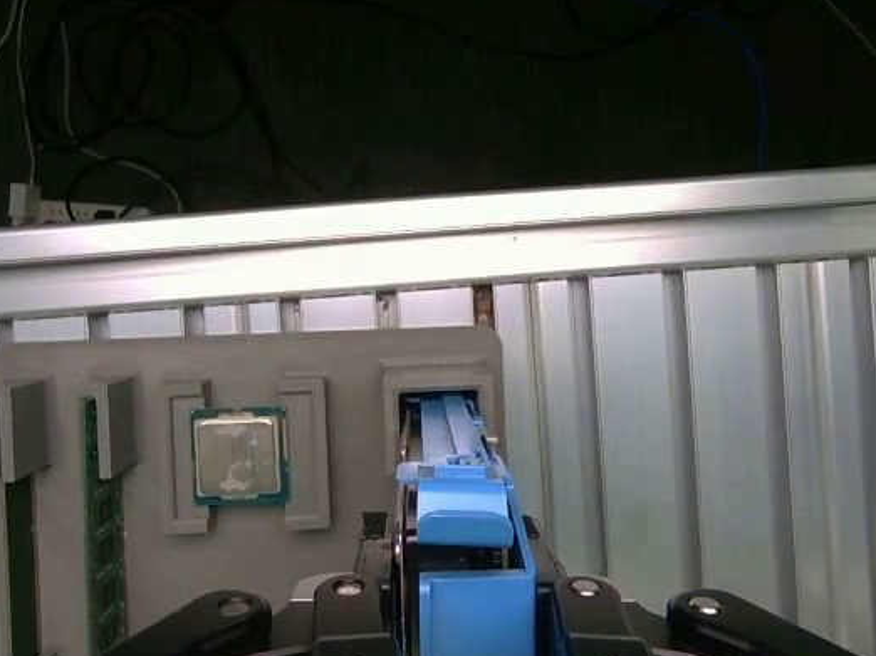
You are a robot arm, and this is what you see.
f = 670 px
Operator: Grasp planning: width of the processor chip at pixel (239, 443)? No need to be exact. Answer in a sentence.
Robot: That'd be about 4 cm.
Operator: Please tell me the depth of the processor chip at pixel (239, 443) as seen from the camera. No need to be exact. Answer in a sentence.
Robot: It's 26 cm away.
